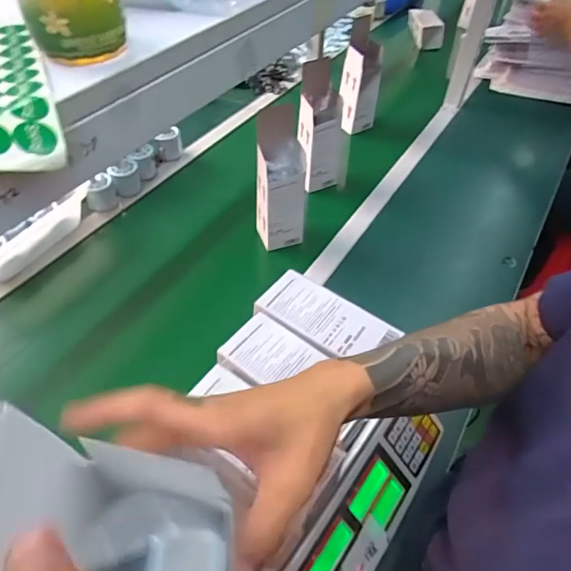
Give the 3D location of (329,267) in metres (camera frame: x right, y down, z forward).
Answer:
(0.079, -0.033, 0.803)

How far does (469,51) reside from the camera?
1.080 metres

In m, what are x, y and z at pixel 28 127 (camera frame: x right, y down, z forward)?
(-0.148, -0.091, 0.255)

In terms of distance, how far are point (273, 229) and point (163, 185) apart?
0.325 m

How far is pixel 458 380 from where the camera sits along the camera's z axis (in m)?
0.337

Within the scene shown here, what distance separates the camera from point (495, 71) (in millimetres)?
1253

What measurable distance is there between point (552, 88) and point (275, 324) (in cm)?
114.8

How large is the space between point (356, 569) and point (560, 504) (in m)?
0.296

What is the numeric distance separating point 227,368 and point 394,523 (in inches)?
10.61

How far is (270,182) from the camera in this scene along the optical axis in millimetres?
732

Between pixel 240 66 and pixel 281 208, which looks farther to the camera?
pixel 281 208

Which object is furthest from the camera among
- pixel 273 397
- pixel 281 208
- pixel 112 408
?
pixel 281 208

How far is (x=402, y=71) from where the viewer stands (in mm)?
1398

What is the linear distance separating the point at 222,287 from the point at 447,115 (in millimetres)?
741

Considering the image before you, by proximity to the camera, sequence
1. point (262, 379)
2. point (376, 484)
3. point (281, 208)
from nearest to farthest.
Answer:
point (262, 379) → point (376, 484) → point (281, 208)

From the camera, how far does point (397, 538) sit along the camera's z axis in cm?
50.5

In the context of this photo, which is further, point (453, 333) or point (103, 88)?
point (453, 333)

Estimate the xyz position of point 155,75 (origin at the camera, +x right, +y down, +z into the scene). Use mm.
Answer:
(-95, -154, 325)

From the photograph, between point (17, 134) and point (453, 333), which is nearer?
point (17, 134)

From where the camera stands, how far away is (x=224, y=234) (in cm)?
89.1

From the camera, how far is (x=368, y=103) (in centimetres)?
105.1

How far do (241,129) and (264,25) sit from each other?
0.687 m

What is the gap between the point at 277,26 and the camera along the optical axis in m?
0.423
